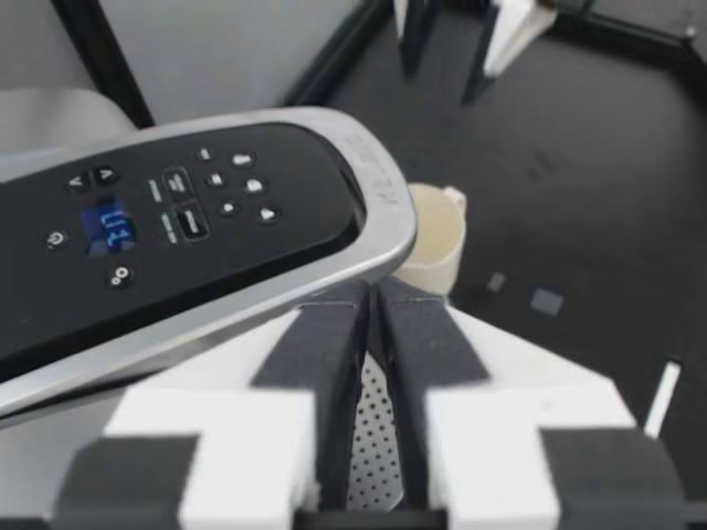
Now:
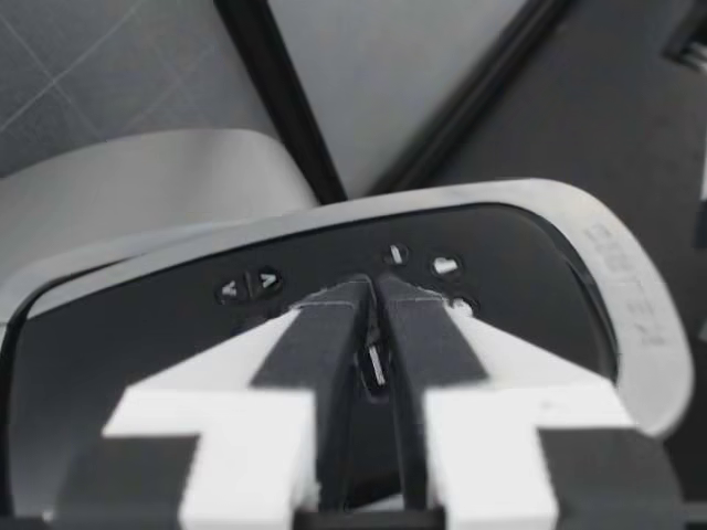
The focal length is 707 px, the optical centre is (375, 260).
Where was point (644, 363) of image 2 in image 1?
[384, 216]
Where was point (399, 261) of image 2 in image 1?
[206, 159]
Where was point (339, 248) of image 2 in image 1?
[160, 154]
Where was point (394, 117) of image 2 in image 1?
hidden
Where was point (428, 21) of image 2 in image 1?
[248, 38]
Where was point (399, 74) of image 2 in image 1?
[226, 83]
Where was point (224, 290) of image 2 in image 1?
[71, 183]
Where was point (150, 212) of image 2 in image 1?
[5, 144]
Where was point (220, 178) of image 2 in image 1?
[63, 122]
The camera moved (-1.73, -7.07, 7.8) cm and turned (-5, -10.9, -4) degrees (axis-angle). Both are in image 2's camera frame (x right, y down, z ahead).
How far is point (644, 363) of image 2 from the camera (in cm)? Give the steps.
In image 1: (384, 216)
Lens distortion: small
With the camera's turn undone = (384, 216) rotated by (5, 10.9, 4) degrees = (527, 157)
Disparity in y = 157 − 363 = -206 px
Pixels from centre = 157 − 260 = -103 px
Depth = (focal length × move down − pixels from centre × move ahead) / disparity = (707 × (-7.07) − (-103) × 7.8) / (-206) = (-4998.49 − (-803.4)) / (-206) = -4195.09 / (-206) = 20.4 cm
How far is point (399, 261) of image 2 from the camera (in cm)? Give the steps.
In image 1: (206, 159)
Lens distortion: small
With the camera's turn undone = (206, 159) rotated by (5, 10.9, 4) degrees = (351, 92)
Disparity in y = 92 − 261 = -169 px
Pixels from centre = 92 − 260 = -168 px
Depth = (focal length × move down − pixels from centre × move ahead) / disparity = (707 × (-7.07) − (-168) × 7.8) / (-169) = (-4998.49 − (-1310.4)) / (-169) = -3688.09 / (-169) = 21.8 cm
